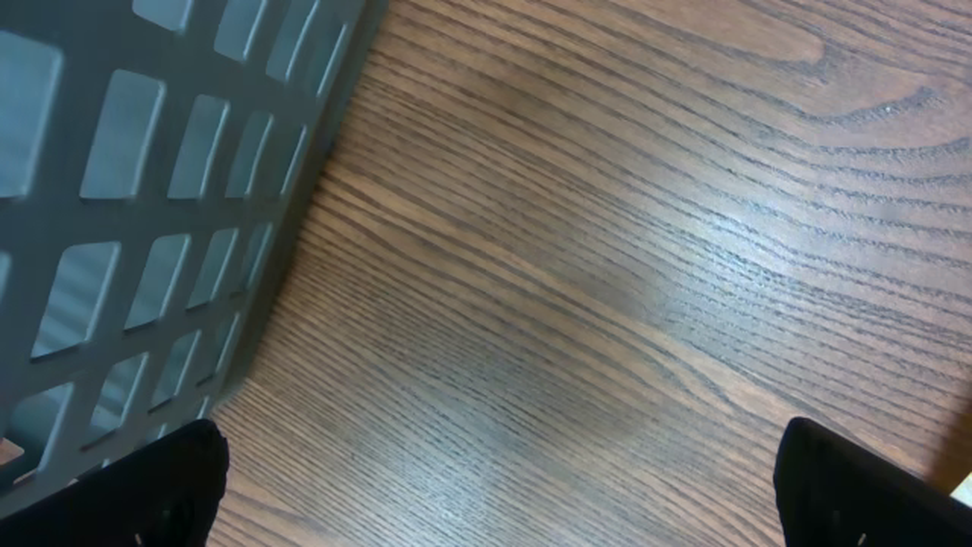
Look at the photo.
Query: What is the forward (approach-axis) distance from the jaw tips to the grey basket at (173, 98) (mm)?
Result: 59 millimetres
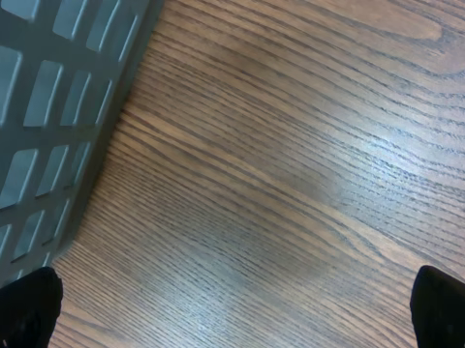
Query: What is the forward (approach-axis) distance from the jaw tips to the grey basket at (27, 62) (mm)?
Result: 58 millimetres
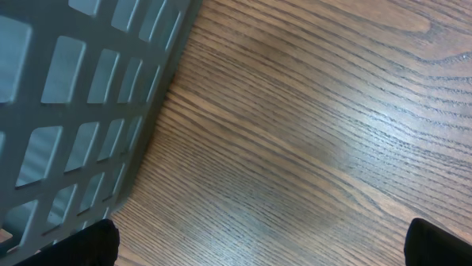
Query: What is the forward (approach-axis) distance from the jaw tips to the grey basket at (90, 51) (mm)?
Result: 58 millimetres
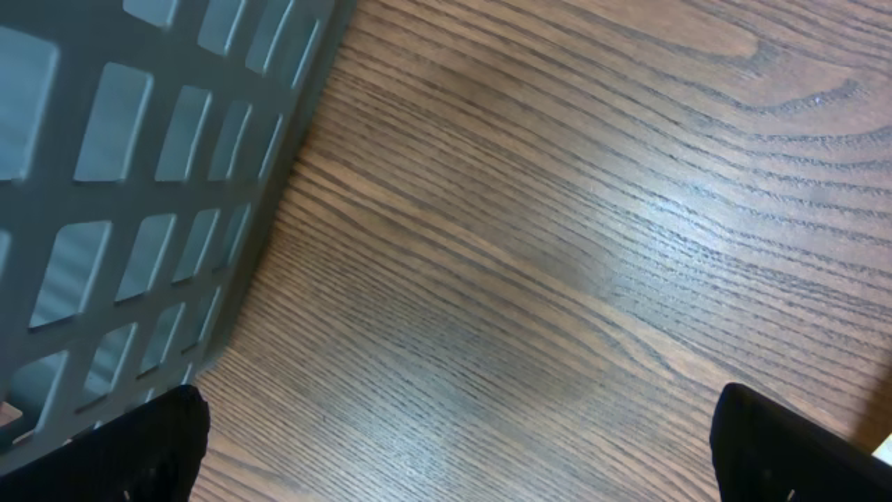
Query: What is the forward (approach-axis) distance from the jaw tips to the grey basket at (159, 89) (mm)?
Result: 42 millimetres
